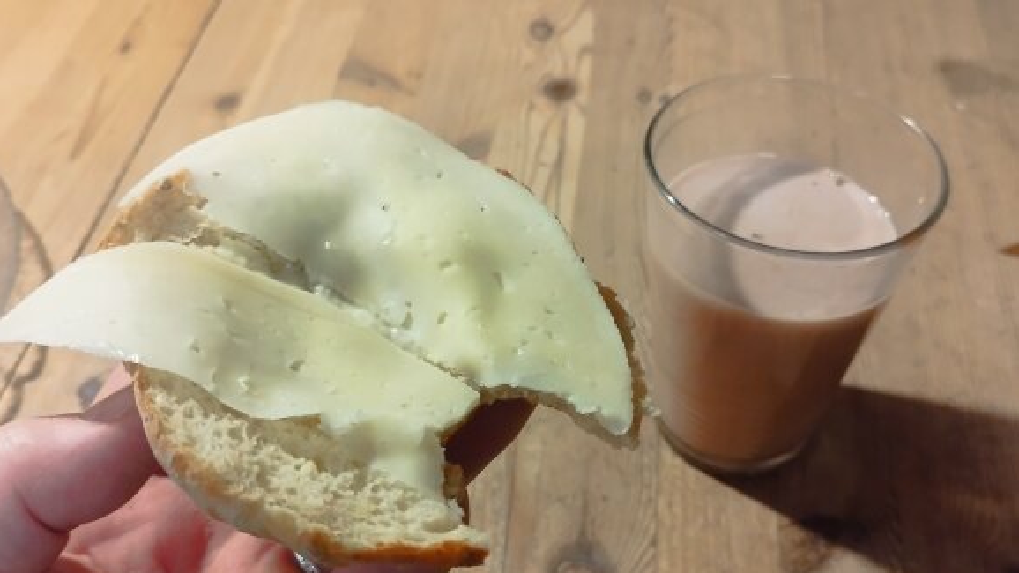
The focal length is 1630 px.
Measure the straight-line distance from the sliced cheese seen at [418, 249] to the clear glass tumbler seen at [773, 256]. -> 8.9cm.
